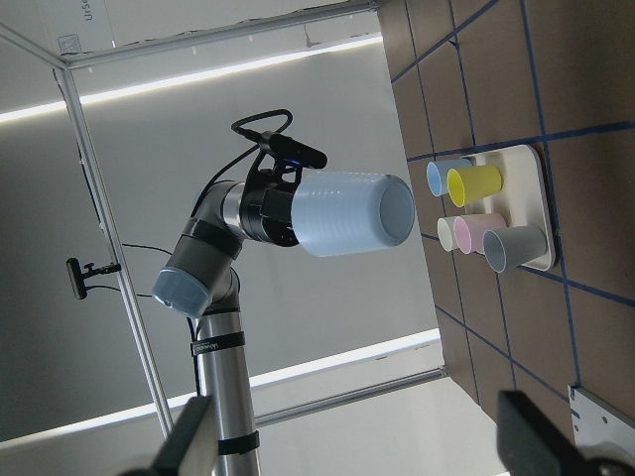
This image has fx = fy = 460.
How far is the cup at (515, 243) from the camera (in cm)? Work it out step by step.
Actual span: about 10.3 cm
Edge pixels: (485, 255), (542, 233)
Span in the image = sqrt((542 - 485)^2 + (255 - 233)^2) = 61 px
Distance from the camera = focal length * actual span / span in the image = 460 * 10.3 / 61 = 77.7 cm
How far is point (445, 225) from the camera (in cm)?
102.0
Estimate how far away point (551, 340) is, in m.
0.849
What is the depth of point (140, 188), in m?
2.566
